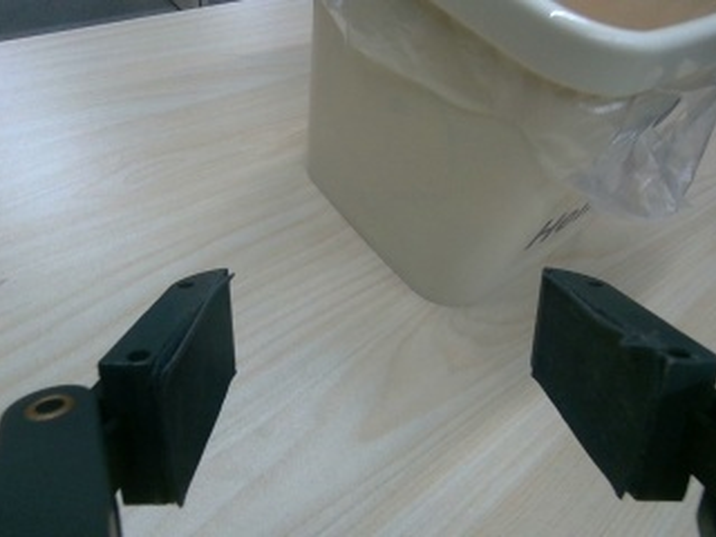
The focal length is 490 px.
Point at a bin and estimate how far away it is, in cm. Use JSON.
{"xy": [511, 115], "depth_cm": 15.8}
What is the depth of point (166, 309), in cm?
8.3
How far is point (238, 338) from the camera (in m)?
0.223
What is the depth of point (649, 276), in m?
0.298
